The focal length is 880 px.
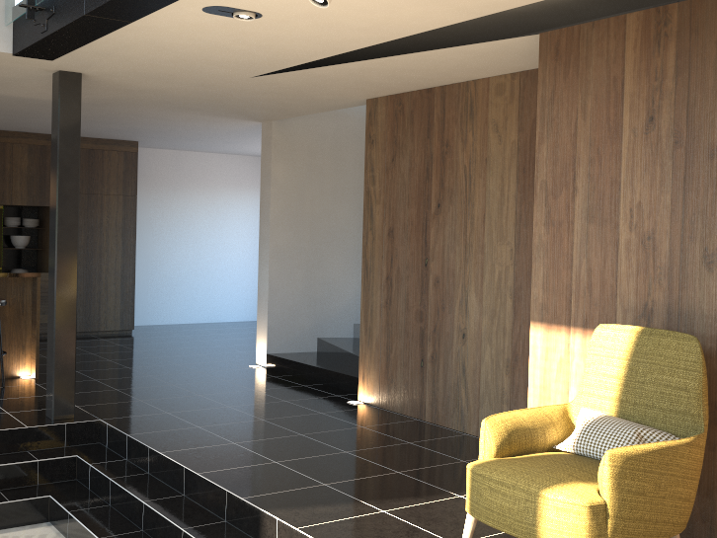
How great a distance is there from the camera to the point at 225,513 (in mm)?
5081

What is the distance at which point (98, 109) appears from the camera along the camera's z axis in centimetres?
873

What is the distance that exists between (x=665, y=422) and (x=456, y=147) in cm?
326

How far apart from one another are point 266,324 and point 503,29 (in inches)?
176

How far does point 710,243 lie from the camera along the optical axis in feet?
14.0

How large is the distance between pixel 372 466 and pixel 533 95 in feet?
9.14

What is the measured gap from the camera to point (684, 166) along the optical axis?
4365 mm

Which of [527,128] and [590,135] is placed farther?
[527,128]

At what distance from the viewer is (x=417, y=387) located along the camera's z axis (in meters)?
7.22

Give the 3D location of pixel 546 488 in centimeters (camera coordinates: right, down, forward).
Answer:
(77, 90, 365)

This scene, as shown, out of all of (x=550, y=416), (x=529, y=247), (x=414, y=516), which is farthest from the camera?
(x=529, y=247)

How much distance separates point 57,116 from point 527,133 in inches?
138

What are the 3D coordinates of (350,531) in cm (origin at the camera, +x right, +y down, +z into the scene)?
(-4, 133, 447)

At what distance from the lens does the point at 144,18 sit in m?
4.85

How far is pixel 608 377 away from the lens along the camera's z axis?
4.35 metres

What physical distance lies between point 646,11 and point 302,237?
223 inches

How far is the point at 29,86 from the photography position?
289 inches

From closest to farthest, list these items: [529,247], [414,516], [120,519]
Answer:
[414,516] < [120,519] < [529,247]

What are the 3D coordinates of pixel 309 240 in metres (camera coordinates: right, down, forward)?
(-0.55, -0.32, 9.73)

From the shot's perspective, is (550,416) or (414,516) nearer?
(550,416)

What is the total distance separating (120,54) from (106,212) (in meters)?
6.22

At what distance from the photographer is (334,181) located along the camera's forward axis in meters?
9.80

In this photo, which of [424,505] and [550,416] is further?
[424,505]
